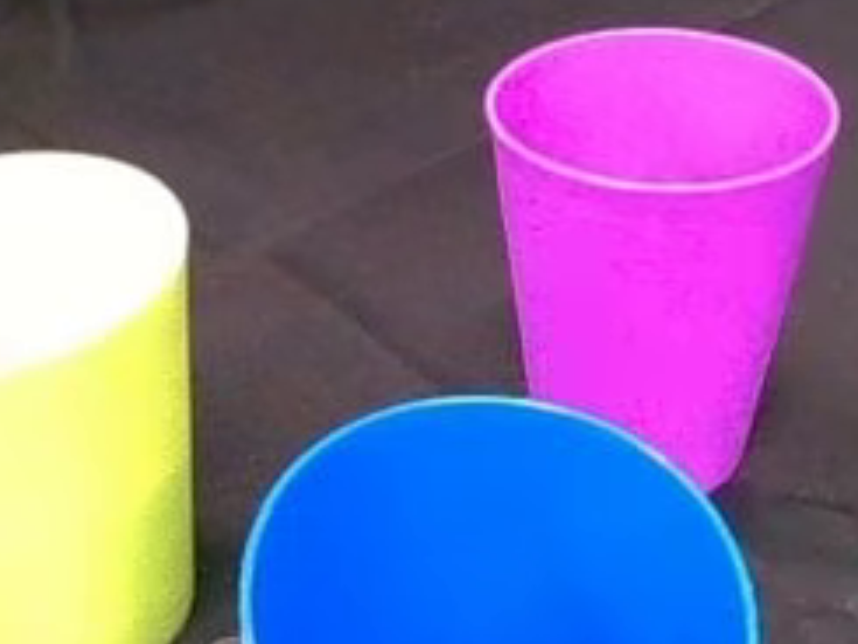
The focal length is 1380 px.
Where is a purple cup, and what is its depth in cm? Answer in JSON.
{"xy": [660, 152], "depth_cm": 29.1}
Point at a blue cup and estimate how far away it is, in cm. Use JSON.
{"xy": [499, 607], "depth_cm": 18.4}
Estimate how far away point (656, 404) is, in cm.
26.1
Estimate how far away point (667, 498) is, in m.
0.17
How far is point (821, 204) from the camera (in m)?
0.37
